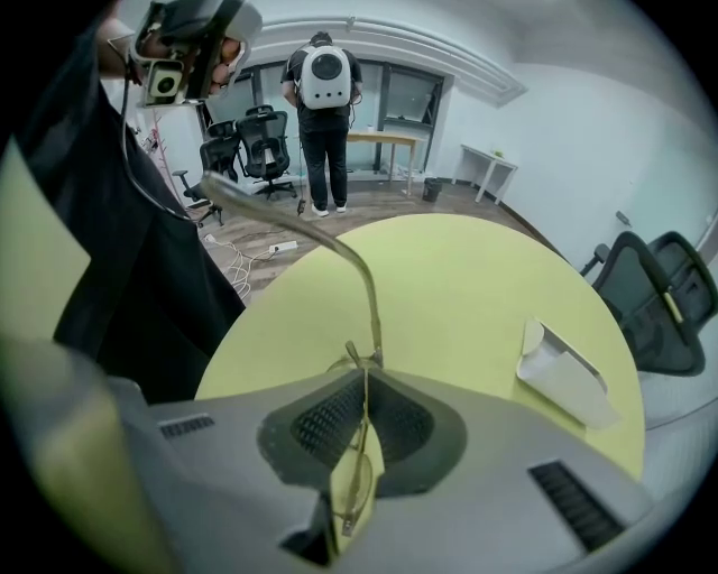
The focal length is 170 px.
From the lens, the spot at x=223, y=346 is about 5.5 inches away.
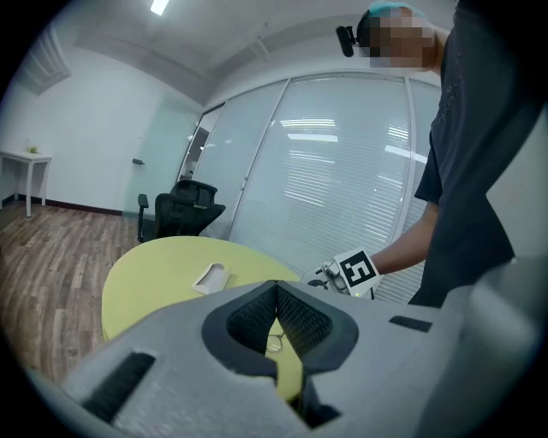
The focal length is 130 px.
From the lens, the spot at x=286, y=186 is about 34.6 inches away.
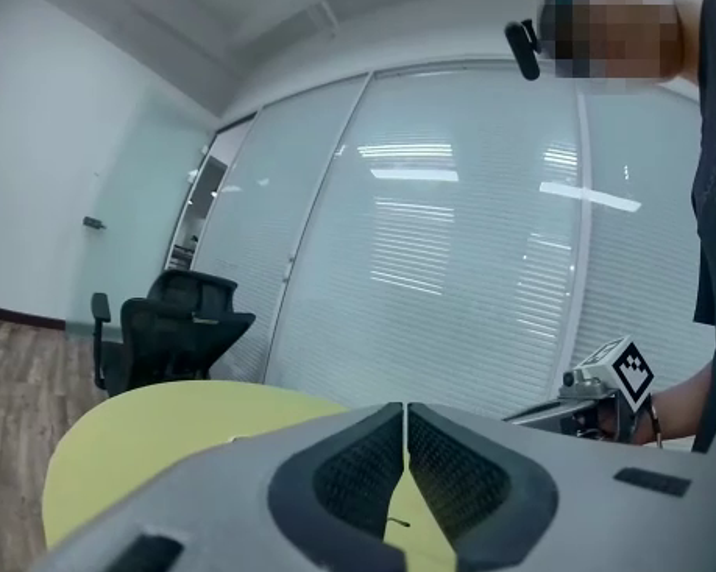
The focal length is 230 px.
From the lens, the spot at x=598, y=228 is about 19.9 inches away.
